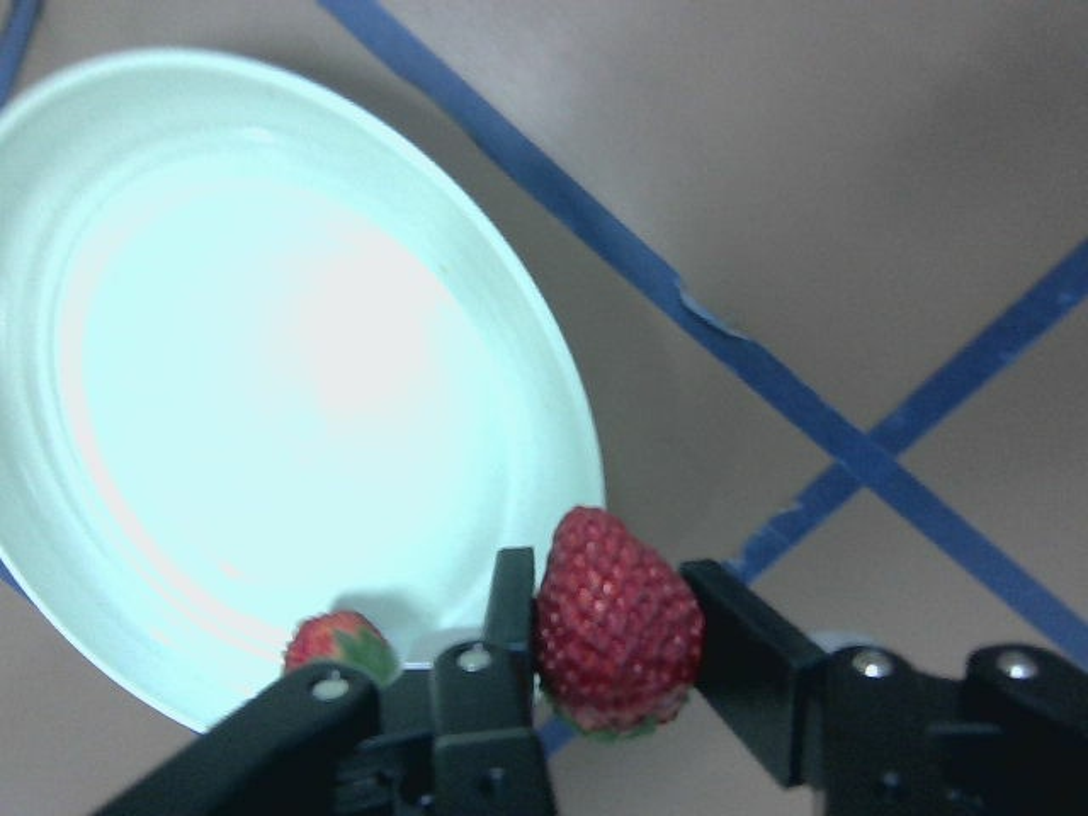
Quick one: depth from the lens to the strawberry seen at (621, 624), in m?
0.127m
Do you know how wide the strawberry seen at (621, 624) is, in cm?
2.8cm
